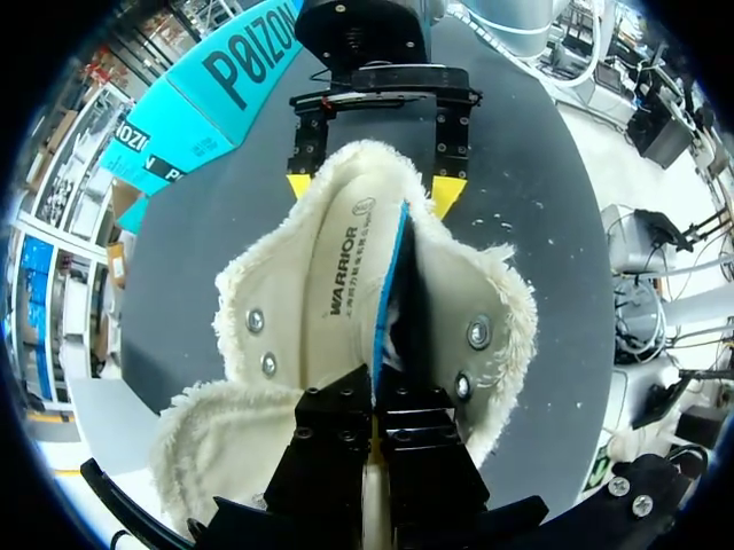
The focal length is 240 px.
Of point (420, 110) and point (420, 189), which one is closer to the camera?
point (420, 189)

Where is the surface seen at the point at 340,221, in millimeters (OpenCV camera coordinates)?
(-20, -35, 139)

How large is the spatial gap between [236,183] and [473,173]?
0.23 metres

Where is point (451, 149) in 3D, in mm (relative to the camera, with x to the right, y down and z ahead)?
(46, -80, 126)

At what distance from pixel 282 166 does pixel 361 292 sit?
168 mm

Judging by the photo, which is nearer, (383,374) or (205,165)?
(383,374)

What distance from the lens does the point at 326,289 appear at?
0.12 m

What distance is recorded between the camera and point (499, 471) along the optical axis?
0.12 metres

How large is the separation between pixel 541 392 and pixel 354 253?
0.16 metres

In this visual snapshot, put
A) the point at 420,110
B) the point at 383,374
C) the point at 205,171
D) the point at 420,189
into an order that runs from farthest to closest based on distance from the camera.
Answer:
1. the point at 205,171
2. the point at 420,110
3. the point at 420,189
4. the point at 383,374

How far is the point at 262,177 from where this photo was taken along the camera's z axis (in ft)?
0.68

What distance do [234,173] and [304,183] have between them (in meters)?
0.14

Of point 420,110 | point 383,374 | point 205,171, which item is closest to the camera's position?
point 383,374

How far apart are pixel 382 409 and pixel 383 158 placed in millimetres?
135

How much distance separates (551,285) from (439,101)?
14.7cm

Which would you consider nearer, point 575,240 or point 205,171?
point 575,240

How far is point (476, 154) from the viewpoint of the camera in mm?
171

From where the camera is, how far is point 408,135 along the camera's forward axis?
18.6 centimetres

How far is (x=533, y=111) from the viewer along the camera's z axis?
0.17 meters

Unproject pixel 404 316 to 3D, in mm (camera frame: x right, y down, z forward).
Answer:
(14, 16, 111)

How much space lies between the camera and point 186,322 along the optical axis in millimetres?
192

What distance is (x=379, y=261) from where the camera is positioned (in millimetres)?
121

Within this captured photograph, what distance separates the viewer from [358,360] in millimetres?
107
